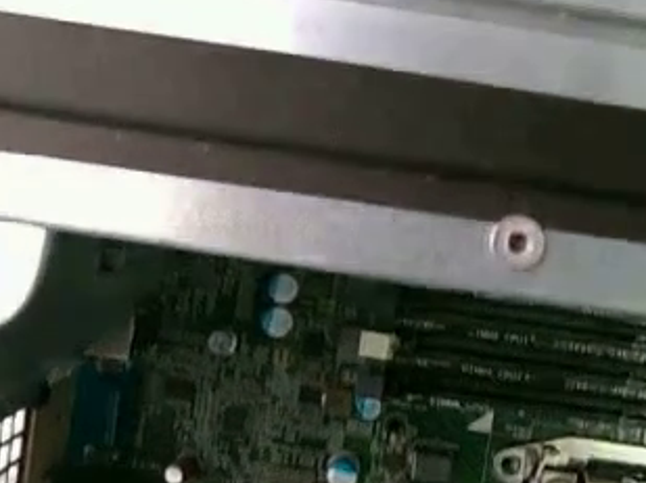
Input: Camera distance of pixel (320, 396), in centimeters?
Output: 22.6 cm
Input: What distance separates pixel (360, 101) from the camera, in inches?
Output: 2.9 in
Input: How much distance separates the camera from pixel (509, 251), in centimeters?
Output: 7.4 cm
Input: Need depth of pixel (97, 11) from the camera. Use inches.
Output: 9.5 in
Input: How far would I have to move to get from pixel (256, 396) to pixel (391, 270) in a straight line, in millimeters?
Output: 160 mm
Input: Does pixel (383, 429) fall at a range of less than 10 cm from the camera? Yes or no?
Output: No
